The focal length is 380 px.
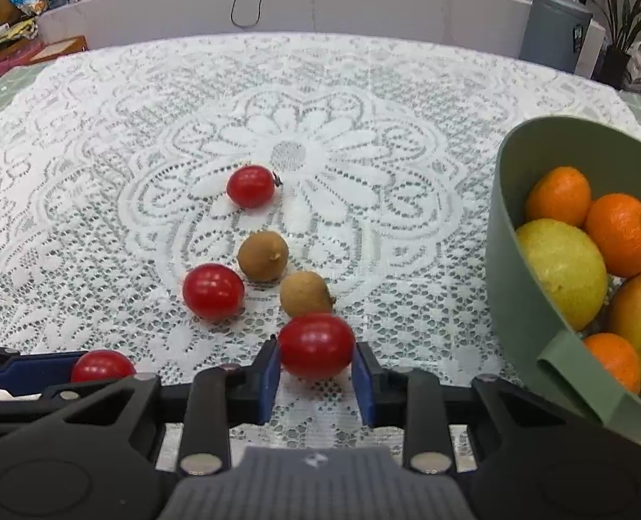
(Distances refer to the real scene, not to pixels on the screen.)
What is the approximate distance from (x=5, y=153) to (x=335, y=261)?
0.38 meters

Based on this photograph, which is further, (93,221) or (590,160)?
(93,221)

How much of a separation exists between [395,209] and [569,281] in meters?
0.13

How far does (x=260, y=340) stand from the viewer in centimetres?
19.5

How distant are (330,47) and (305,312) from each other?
37.5 cm

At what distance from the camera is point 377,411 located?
95 mm

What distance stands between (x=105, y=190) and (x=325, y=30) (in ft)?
4.91

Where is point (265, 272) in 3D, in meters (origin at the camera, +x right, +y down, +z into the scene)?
(-0.029, 0.007, 0.207)

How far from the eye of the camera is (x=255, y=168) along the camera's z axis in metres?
0.24

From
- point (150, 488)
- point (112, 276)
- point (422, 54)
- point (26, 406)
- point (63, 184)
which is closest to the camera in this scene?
point (150, 488)

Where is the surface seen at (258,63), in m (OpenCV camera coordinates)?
(-0.070, -0.221, 0.400)

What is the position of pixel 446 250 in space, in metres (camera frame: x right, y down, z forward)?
(0.078, -0.006, 0.234)

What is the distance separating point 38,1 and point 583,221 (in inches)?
93.66

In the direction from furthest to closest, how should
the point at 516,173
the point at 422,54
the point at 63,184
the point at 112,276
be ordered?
the point at 422,54 → the point at 63,184 → the point at 112,276 → the point at 516,173

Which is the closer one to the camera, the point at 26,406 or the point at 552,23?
the point at 26,406

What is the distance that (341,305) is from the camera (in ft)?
0.68

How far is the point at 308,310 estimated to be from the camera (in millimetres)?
188

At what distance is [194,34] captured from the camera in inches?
58.34

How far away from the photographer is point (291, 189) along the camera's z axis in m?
0.26

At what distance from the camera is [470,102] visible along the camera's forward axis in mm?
351

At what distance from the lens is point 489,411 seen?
73 millimetres

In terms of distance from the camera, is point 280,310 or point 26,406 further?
point 280,310

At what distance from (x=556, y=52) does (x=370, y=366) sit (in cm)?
158.7
